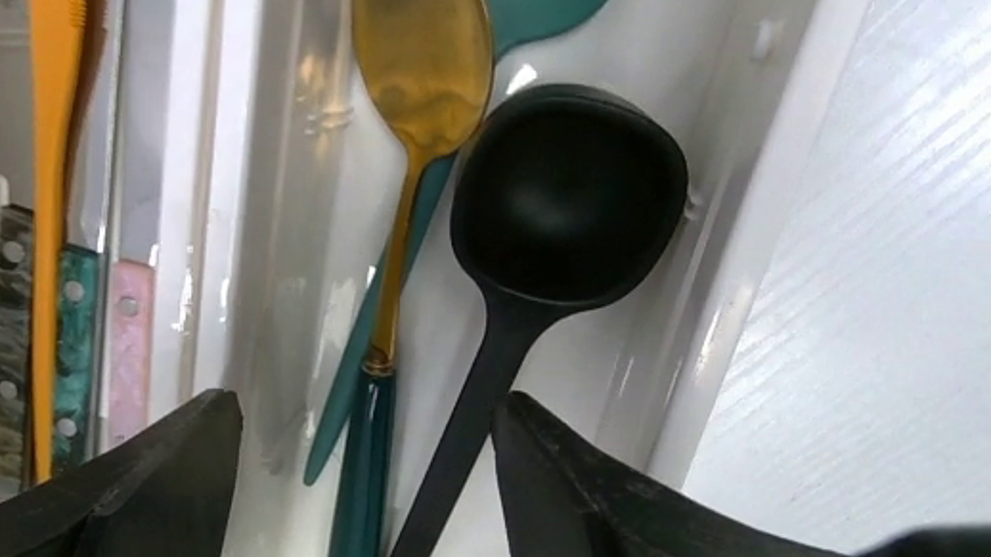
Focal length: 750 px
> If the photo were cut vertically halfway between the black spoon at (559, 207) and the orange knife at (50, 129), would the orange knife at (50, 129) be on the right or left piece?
Left
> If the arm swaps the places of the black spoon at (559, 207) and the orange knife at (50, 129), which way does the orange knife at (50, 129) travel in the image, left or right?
Right
